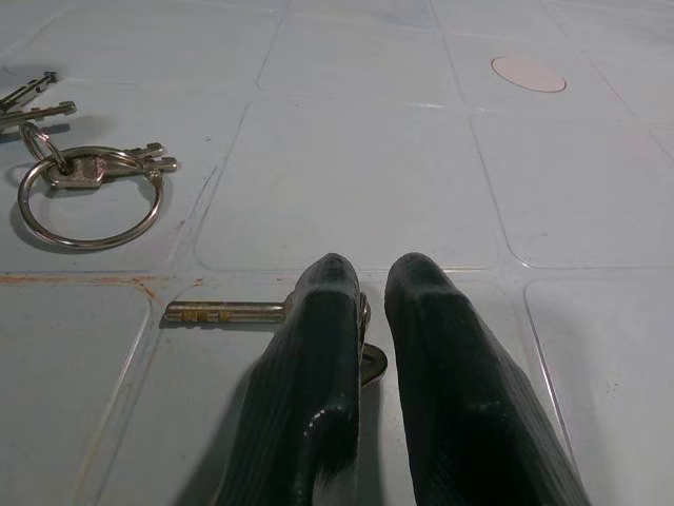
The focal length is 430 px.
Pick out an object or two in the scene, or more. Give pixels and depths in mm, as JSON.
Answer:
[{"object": "single key", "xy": [228, 311], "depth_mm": 123}]

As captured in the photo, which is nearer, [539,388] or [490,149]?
[539,388]

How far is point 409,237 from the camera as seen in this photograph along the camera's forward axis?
0.482ft

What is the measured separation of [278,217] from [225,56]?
12.6 centimetres

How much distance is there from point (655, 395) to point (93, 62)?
0.254 m

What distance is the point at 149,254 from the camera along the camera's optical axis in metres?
0.123

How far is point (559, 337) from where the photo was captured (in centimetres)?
12.8

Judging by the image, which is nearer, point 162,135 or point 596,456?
point 596,456

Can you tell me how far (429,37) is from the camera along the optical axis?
0.938 feet

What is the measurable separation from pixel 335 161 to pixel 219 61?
0.319ft

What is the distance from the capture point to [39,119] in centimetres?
16.5

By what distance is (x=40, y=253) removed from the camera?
13.2 cm

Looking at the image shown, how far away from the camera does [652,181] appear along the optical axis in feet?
0.652

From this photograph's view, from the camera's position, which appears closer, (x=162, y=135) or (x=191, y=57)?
(x=162, y=135)

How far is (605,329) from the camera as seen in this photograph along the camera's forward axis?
0.435 feet

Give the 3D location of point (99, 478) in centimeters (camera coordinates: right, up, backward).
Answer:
(-5.0, -4.9, -9.1)

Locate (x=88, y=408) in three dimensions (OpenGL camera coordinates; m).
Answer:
(-0.058, -0.039, -0.101)

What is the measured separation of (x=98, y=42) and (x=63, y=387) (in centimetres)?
18.4
